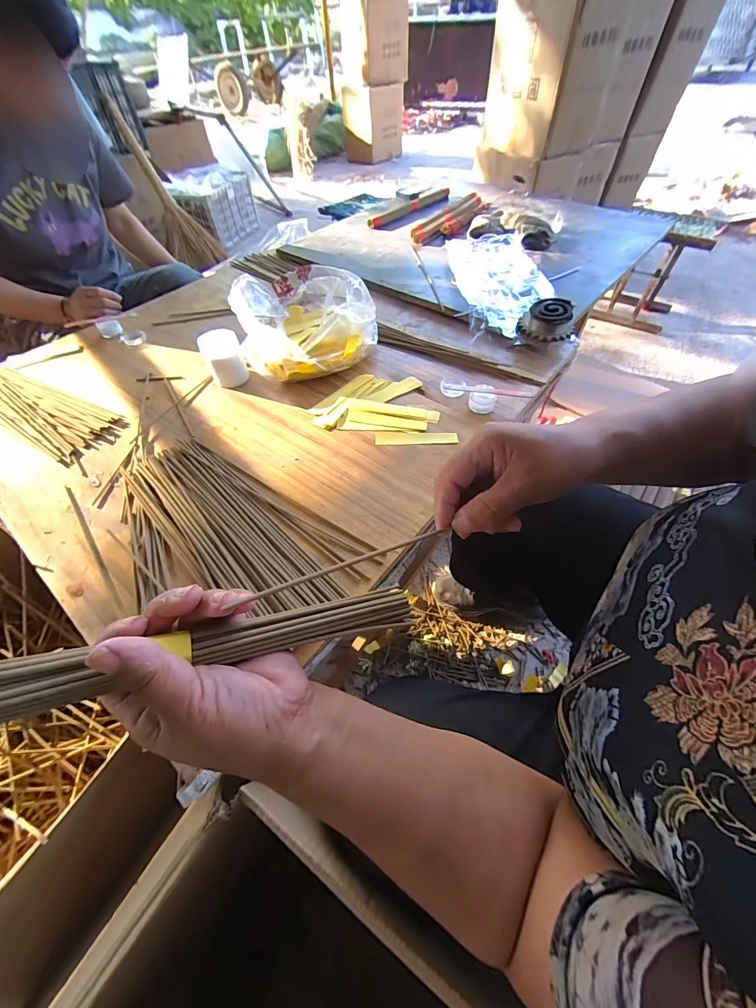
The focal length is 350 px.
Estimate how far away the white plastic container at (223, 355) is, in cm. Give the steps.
Edges: (213, 329), (234, 389)
Actual size ≈ 9.9 cm
Size in the image = √((234 − 213)² + (389 − 329)²) = 64 px
Depth = focal length × actual size ÷ size in the image = 350 × 9.9 ÷ 64 = 54.1 cm
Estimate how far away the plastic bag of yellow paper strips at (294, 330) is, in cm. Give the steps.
Edges: (229, 306), (375, 307)
Actual size ≈ 24.4 cm
Size in the image = √((375 − 229)² + (307 − 306)²) = 146 px
Depth = focal length × actual size ÷ size in the image = 350 × 24.4 ÷ 146 = 58.5 cm
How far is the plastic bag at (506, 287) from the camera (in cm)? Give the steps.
Edges: (447, 241), (515, 337)
Actual size ≈ 23.5 cm
Size in the image = √((515 − 447)² + (337 − 241)²) = 118 px
Depth = focal length × actual size ÷ size in the image = 350 × 23.5 ÷ 118 = 69.7 cm
